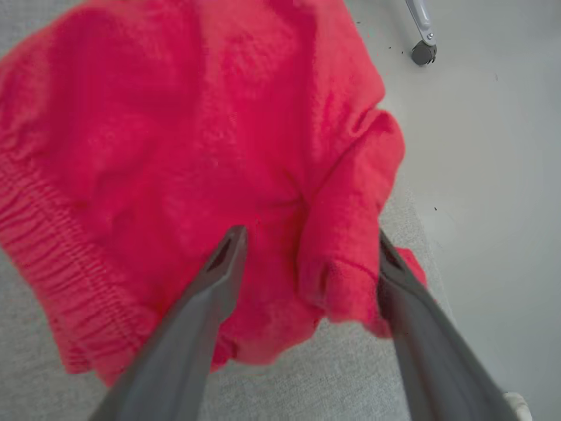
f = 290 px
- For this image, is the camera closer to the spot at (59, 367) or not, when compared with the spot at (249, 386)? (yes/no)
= yes
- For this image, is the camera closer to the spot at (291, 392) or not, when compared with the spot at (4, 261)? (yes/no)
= no
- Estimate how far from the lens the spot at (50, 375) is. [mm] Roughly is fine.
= 117
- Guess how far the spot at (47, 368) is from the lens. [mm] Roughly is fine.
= 117
